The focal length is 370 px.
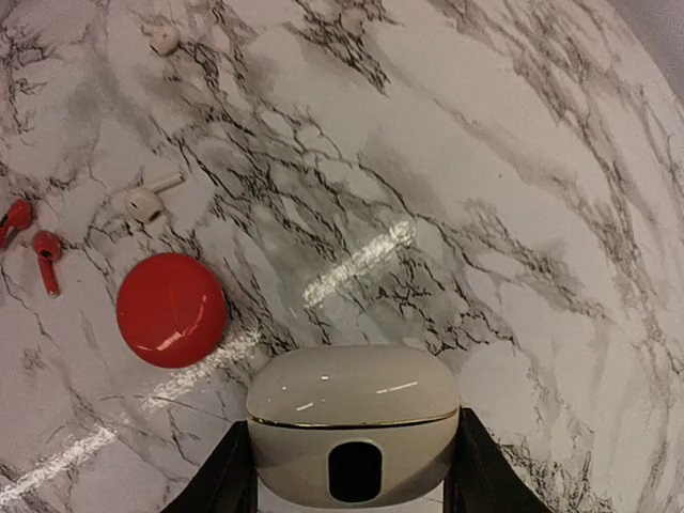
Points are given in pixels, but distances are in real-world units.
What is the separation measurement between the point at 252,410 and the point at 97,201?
0.141 metres

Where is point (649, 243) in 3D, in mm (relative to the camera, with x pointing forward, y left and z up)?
(200, -232, 8)

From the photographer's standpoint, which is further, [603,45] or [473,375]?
[603,45]

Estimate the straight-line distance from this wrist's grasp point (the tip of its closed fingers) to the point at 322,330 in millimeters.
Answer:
72

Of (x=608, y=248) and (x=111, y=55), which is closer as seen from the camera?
(x=111, y=55)

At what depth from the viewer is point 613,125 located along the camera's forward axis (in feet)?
0.691

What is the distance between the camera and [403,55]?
0.191 meters

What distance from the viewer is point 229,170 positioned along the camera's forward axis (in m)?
0.168

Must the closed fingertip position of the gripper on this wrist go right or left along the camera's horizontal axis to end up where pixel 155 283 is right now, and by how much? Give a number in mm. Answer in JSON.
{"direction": "left", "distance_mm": 73}

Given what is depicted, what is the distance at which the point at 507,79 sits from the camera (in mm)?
200

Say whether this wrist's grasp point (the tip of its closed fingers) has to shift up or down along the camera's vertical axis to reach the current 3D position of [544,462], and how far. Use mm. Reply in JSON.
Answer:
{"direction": "down", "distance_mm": 70}

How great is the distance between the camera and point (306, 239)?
0.168 meters

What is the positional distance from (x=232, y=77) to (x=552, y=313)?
21.8cm

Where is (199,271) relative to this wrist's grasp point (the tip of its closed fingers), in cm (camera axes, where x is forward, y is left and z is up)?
(5.0, 5.6, 4.5)

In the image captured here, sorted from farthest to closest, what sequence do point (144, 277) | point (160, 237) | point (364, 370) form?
point (160, 237) → point (144, 277) → point (364, 370)

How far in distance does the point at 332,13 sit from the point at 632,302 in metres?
0.270

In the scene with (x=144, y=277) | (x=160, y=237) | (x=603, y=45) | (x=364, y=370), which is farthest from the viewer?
(x=603, y=45)

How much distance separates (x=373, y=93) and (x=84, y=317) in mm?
188

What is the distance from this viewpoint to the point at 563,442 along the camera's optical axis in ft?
0.560

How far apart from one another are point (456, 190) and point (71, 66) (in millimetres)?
240

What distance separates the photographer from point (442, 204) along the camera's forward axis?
0.180 meters

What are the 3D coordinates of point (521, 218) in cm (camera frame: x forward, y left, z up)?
(18.5, -10.4, 2.0)

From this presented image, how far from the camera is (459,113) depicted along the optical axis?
0.190m

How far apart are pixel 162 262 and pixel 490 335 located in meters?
0.158

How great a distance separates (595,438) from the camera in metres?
0.174

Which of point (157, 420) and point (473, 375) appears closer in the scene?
point (157, 420)

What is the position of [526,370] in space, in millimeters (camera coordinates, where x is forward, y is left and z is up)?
(174, -105, -63)
